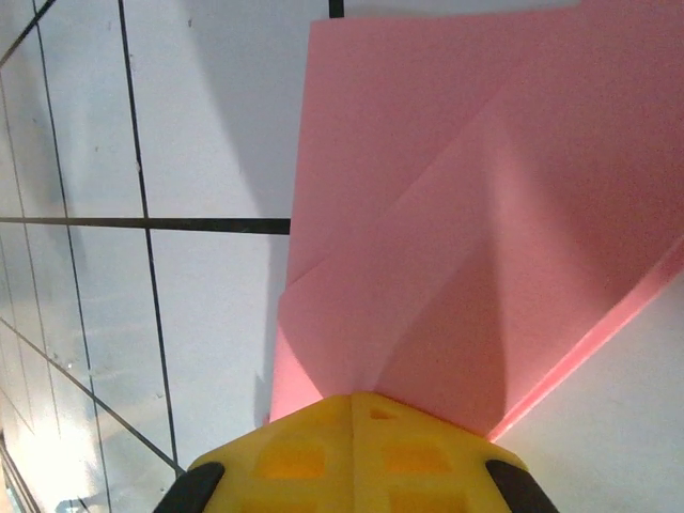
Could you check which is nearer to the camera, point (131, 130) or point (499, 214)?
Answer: Point (499, 214).
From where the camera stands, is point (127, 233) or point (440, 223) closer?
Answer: Point (440, 223).
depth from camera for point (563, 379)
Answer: 2.5 in.
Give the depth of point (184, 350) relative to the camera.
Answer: 5.9 in.
